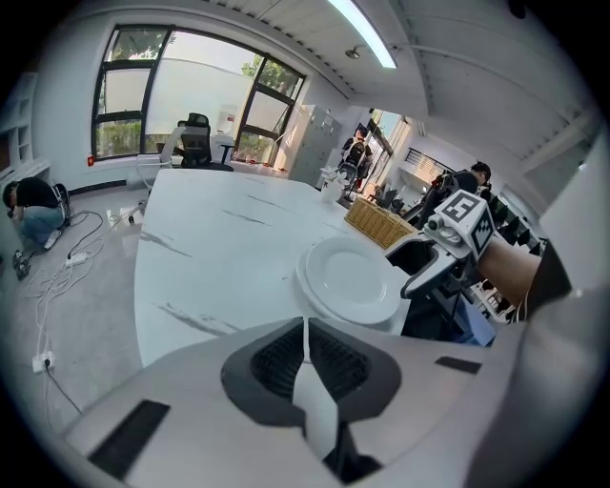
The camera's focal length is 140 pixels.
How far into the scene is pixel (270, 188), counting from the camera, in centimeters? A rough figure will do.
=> approximately 50cm
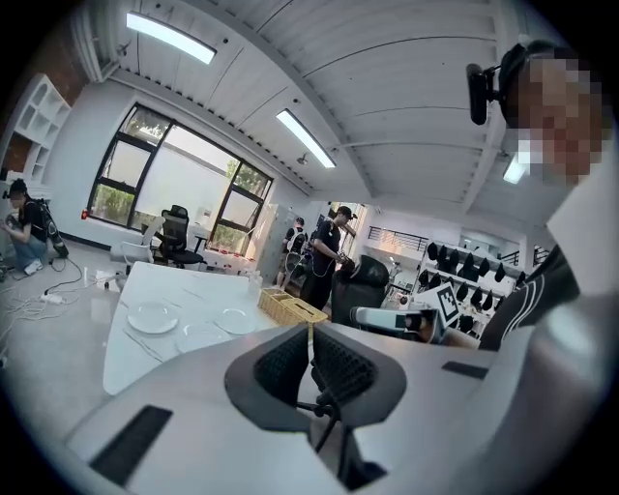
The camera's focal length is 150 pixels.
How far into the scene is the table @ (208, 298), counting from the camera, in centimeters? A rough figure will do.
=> approximately 55cm
